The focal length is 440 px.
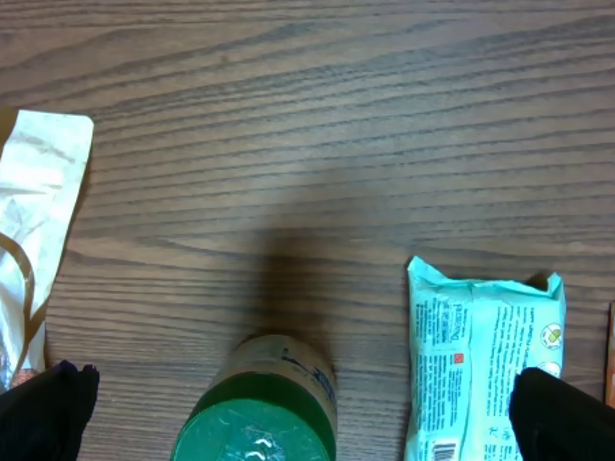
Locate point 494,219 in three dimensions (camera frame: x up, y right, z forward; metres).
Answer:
(0.006, 0.101, 0.240)

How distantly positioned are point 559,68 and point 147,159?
230mm

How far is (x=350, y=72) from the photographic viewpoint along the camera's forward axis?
9.44 inches

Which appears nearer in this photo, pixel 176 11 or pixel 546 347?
pixel 546 347

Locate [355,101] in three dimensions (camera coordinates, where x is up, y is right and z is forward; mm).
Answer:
(71, 26, 241)

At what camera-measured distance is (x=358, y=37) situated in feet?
0.78

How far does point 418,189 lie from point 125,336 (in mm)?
189

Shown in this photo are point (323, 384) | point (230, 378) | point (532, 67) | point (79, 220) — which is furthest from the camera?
point (79, 220)

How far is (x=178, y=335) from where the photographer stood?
0.26 m

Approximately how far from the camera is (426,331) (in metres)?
0.22

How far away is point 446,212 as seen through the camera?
9.49 inches

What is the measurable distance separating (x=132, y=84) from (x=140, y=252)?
3.78 inches

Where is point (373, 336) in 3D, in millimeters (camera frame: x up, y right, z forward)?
(-59, 37, 248)

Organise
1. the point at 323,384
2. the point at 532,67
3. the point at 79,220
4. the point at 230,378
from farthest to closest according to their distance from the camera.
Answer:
the point at 79,220
the point at 532,67
the point at 323,384
the point at 230,378

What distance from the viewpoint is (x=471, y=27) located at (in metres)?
0.23

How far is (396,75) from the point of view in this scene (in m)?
0.24

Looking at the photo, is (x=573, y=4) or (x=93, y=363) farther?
(x=93, y=363)

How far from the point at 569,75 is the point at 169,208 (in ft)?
0.75

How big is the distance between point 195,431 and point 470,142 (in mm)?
193

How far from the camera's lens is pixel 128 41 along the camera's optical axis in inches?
9.74

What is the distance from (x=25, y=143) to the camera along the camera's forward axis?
0.24 meters

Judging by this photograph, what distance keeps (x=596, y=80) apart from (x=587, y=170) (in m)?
0.05
